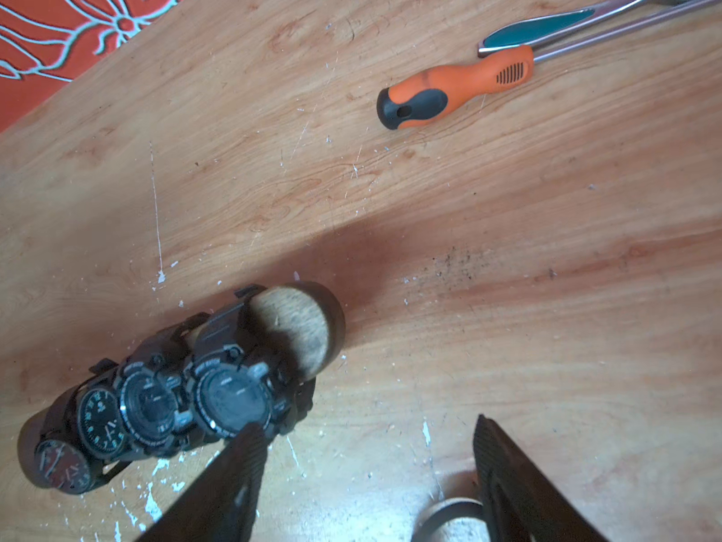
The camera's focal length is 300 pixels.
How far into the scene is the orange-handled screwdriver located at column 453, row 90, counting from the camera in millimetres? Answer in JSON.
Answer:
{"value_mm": 211}
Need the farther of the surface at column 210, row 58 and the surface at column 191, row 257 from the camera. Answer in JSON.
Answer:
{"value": "surface at column 210, row 58"}
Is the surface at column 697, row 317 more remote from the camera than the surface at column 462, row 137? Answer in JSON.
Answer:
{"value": false}
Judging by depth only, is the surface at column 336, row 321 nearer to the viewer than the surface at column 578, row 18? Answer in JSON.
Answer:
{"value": true}
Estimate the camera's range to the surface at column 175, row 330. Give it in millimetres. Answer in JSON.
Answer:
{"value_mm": 178}
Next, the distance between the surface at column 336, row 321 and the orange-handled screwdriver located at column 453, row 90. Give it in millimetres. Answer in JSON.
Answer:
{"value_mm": 172}
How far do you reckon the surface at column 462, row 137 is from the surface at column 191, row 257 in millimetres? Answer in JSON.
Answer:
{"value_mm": 281}
